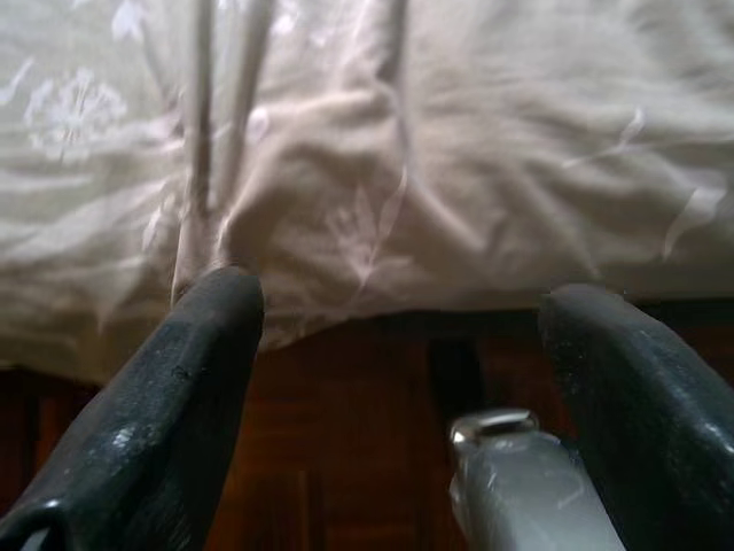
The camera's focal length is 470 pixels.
which nearer the surface at (697, 363) vs the surface at (655, 136) = The surface at (697, 363)
3D distance between the surface at (697, 363) and the surface at (96, 296) = 11.3 in
estimated depth of the surface at (483, 105) = 9.6 in
the surface at (54, 136) distance from the surface at (661, 272) = 14.3 in
viewer distance to the surface at (661, 272) = 10.5 in
the surface at (69, 80) distance to camera = 10.5 in
the surface at (483, 105)–the surface at (655, 136) distance = 3.6 in
